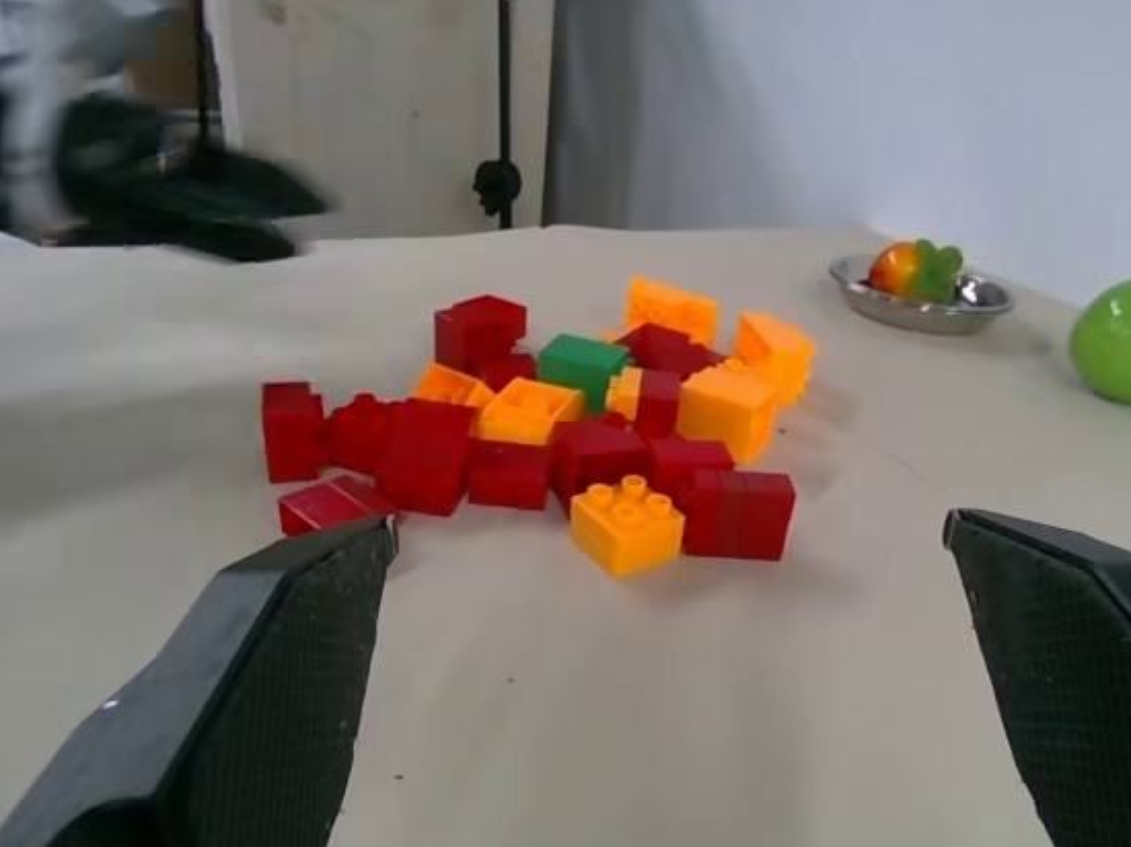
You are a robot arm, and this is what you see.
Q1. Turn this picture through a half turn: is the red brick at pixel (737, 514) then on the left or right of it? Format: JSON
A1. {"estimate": "left"}

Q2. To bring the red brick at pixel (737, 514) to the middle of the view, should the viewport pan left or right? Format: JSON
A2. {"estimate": "right"}

